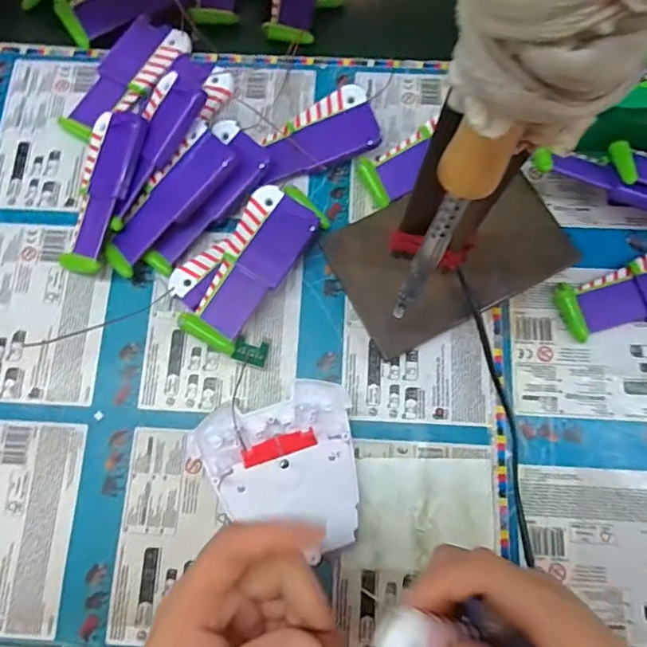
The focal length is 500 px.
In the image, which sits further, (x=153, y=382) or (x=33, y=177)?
(x=33, y=177)

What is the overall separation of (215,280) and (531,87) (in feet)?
0.833

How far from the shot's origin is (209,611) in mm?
218

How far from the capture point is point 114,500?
0.338 metres

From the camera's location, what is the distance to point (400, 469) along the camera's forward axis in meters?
0.339

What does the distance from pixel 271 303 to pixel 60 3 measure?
0.303 metres

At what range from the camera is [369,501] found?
336mm

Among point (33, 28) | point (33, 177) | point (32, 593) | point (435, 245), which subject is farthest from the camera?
point (33, 28)

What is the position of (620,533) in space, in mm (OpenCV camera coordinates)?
(193, 136, 326)

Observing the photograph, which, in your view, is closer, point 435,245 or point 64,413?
point 435,245

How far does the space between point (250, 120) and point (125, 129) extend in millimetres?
96

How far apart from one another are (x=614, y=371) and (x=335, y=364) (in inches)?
7.65

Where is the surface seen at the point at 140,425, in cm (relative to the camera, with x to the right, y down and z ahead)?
(-12.8, 7.1, 35.0)

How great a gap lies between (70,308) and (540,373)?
13.47 inches

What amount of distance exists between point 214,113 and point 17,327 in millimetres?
220

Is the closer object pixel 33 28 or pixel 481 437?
pixel 481 437

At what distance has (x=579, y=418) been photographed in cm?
34.4

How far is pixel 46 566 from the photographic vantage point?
0.328 m

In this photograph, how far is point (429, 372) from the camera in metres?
0.355

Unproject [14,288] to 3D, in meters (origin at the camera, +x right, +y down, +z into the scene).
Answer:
(-0.230, -0.026, 0.373)

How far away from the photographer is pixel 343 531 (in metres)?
0.322

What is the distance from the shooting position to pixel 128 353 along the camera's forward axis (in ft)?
1.186

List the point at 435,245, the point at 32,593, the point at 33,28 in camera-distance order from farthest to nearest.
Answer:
the point at 33,28 > the point at 32,593 > the point at 435,245
